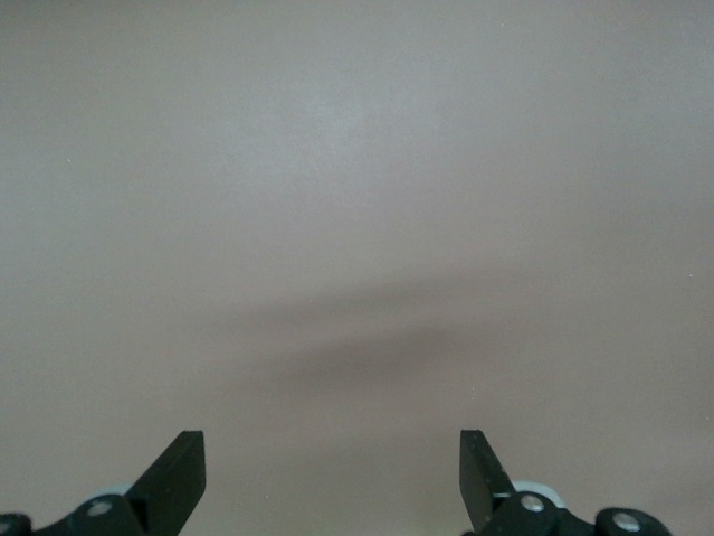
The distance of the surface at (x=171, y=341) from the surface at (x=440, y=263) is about 15.1 inches.
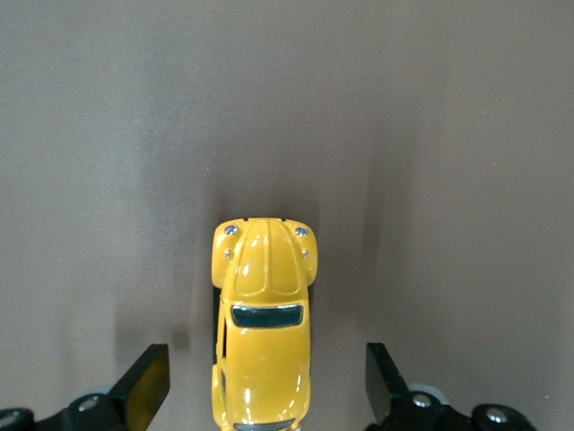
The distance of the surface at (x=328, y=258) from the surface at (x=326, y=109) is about 2.9 inches.
